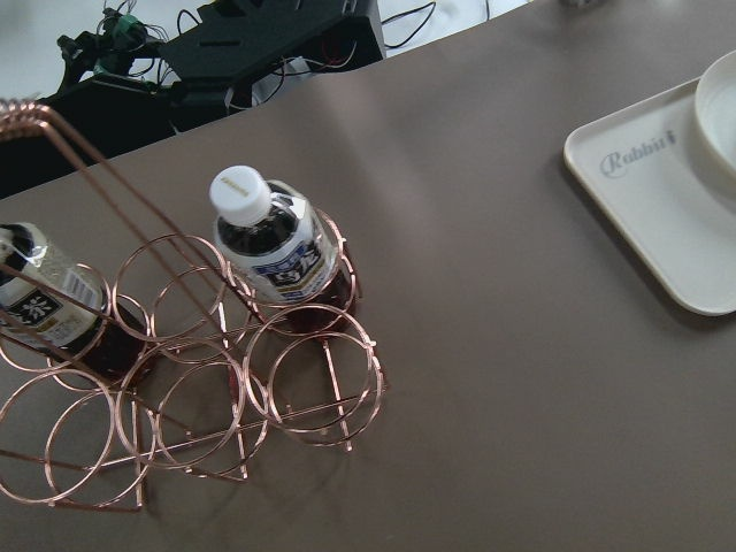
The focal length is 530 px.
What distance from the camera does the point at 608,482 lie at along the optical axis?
1.323 ft

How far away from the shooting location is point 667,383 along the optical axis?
42.9 centimetres

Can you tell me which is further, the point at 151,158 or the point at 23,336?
the point at 151,158

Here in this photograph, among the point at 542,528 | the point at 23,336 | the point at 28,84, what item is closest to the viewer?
the point at 23,336

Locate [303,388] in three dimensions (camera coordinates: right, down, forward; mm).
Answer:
(-57, 94, 461)

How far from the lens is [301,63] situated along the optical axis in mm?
732

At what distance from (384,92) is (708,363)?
0.412m

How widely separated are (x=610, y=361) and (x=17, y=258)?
43.8cm

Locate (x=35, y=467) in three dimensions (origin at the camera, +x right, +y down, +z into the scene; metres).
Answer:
(-0.288, 0.163, 0.459)

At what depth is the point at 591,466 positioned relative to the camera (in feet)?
1.343

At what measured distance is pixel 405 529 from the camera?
15.95 inches

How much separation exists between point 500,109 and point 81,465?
525 mm

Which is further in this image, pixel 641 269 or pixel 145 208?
pixel 145 208

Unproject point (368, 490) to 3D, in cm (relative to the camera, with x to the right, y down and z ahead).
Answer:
(0.0, 16.6, 42.0)

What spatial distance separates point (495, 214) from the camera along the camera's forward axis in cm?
51.4

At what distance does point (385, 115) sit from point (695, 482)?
44.0 centimetres

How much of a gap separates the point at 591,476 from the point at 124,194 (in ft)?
1.716

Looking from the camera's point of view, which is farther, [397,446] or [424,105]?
[424,105]

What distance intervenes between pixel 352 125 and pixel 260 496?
37.9cm

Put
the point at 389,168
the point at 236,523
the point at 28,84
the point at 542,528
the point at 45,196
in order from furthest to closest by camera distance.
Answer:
the point at 28,84, the point at 45,196, the point at 389,168, the point at 236,523, the point at 542,528

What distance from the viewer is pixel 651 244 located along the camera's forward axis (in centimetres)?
48.0

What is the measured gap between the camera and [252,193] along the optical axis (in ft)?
0.945

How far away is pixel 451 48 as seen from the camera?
24.10 inches
